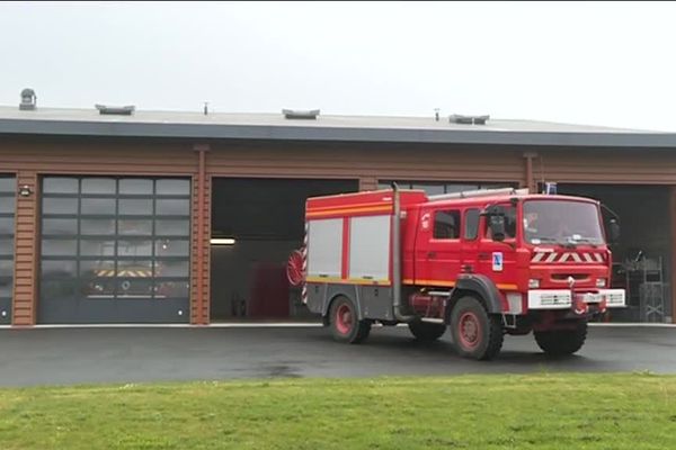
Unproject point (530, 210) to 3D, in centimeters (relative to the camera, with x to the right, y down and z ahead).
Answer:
(290, -21, 1184)

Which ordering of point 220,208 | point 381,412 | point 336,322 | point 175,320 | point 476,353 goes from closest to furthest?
point 381,412, point 476,353, point 336,322, point 175,320, point 220,208

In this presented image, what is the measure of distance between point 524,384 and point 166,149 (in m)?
12.1

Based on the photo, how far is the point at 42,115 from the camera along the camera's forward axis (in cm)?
2138

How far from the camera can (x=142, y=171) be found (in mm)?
18391

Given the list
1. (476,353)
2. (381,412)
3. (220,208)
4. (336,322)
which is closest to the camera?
(381,412)

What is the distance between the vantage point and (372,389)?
26.2 feet

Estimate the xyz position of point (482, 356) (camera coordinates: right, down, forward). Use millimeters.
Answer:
(2186, 1982, 11852)

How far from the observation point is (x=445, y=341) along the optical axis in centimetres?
1512

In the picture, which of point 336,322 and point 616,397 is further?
point 336,322

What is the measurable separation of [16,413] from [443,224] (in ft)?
25.9

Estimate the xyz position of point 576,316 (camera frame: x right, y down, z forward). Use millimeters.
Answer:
(3574, 1377, 11773)

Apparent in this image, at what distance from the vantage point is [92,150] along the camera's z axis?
59.9 feet

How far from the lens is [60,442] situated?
19.6 feet

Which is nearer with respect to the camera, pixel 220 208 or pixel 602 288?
pixel 602 288

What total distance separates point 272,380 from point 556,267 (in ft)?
16.1

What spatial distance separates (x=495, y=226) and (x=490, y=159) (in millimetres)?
7826

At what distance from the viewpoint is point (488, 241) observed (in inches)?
477

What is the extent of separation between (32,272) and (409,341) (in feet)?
29.1

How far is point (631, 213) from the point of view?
22.8 meters

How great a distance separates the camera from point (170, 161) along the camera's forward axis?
18.5 metres

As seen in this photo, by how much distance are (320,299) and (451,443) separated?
31.0 feet

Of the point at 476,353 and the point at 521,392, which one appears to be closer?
the point at 521,392
